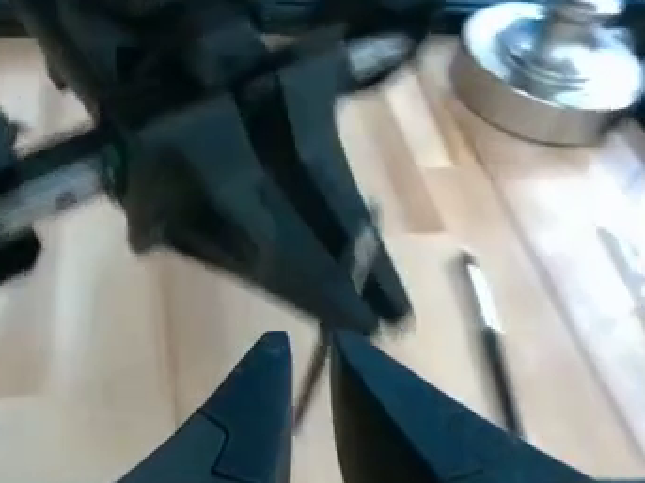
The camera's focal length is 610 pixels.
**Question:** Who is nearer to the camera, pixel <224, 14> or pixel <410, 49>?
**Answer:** That would be pixel <224, 14>.

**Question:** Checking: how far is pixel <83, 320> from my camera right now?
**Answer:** About 28.9 cm.

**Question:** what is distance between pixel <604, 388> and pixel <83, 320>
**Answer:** 26.2 cm or so.

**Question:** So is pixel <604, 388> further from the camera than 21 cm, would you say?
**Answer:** yes

